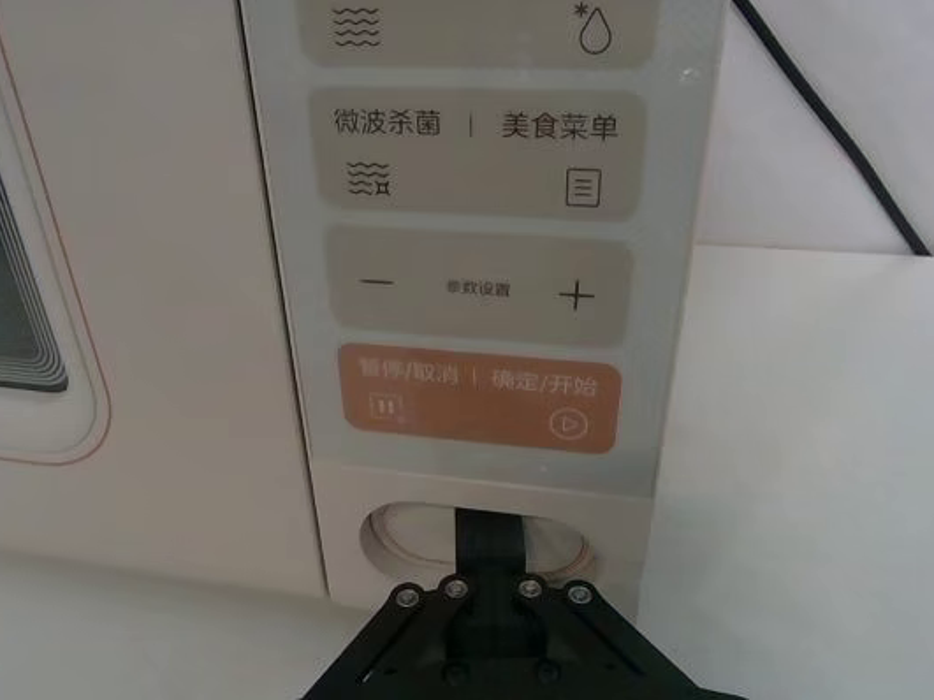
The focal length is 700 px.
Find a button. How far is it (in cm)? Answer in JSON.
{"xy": [556, 291], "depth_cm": 13.0}
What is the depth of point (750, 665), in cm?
18.5
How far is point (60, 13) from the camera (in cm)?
12.4
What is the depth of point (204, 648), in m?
0.192
